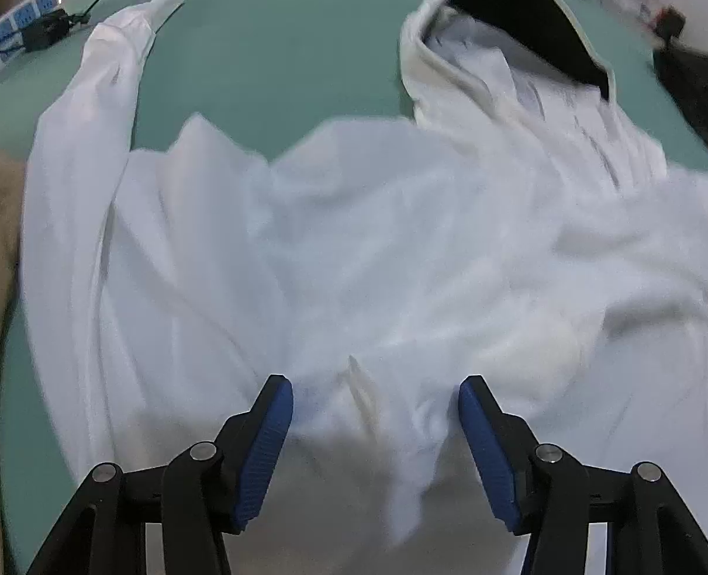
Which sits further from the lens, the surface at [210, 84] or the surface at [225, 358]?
The surface at [210, 84].

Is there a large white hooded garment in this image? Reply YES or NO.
YES.

